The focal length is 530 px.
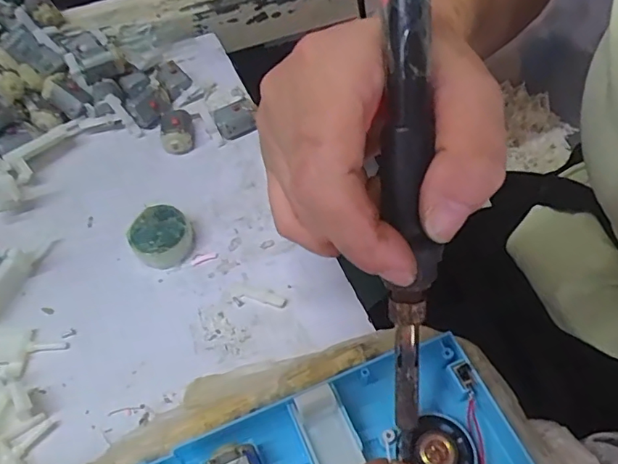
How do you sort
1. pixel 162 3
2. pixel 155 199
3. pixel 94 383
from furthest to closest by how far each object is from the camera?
pixel 162 3
pixel 155 199
pixel 94 383

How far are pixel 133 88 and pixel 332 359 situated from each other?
24.6 cm

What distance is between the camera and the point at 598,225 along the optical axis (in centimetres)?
32.4

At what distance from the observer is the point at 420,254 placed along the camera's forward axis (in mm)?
174

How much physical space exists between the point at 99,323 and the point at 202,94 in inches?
6.89

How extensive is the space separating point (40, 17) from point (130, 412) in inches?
11.73

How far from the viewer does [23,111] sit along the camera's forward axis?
35.5cm

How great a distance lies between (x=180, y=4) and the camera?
1.355ft

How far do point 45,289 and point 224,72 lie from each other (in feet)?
0.63

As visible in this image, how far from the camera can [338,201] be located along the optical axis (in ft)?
0.51

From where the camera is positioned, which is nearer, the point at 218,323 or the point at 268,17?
the point at 218,323

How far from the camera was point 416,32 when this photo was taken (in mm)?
162

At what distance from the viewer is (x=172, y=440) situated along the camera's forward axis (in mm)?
204

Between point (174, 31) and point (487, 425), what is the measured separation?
1.123 feet

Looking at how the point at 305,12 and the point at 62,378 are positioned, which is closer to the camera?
the point at 62,378

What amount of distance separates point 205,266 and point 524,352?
0.660ft

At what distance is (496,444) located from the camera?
0.21 m

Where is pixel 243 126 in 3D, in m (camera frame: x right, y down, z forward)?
(-0.043, -0.069, 0.346)

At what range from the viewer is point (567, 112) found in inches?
39.64

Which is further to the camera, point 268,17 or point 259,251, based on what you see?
point 268,17

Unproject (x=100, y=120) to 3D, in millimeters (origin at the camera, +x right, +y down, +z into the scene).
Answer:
(-137, -73, 350)

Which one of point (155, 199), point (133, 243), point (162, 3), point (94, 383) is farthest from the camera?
point (162, 3)

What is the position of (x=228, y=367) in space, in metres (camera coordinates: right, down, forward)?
(-0.039, 0.067, 0.262)
